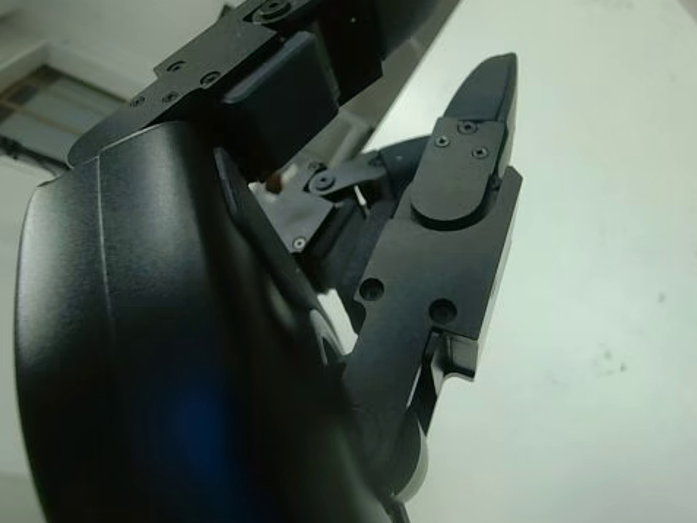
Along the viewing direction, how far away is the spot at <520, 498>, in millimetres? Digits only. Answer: 248
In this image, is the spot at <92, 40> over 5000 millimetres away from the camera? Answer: Nope.
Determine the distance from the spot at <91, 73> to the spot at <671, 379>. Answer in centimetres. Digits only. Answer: 407.3
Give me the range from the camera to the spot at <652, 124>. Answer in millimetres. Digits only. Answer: 250
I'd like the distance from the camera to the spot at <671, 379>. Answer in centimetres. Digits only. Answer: 20.8
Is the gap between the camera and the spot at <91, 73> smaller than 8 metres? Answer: Yep.
